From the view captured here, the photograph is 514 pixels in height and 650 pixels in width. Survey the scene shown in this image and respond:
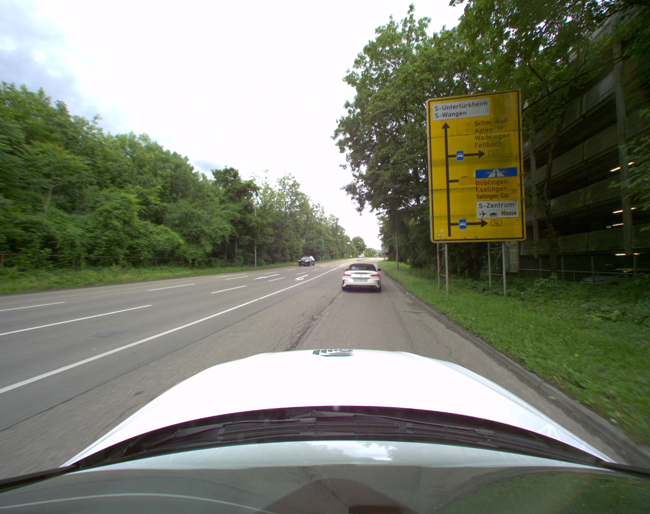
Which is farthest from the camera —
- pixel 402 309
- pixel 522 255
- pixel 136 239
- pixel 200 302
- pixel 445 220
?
pixel 522 255

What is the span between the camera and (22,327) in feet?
17.5

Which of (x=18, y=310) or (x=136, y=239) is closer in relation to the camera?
(x=18, y=310)

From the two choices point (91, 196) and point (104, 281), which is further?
point (91, 196)

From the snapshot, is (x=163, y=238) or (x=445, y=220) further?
(x=163, y=238)

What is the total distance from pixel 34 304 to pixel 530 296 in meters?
16.5

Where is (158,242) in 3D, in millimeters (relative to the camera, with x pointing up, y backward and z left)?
(1017, -17935, 11893)

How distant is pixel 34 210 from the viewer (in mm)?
12604

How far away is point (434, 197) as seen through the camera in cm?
933

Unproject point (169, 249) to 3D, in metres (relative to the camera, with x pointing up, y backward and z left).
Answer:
(0.55, -18.87, 11.74)

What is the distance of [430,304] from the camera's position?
7.46 m

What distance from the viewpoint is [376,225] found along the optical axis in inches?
2641

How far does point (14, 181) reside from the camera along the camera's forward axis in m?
12.0

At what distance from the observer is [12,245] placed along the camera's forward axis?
11.4 meters

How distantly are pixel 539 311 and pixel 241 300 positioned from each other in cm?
872

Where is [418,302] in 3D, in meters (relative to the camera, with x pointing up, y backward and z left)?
(-1.55, -8.41, -3.22)

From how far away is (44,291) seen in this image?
10536 mm

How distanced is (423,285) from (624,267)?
470 inches

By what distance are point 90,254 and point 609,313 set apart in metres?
21.9

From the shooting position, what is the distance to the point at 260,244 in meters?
32.7

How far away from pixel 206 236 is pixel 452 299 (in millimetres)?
21574

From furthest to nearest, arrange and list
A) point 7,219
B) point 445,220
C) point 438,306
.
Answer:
point 7,219 > point 445,220 > point 438,306

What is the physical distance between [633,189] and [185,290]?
48.4 feet
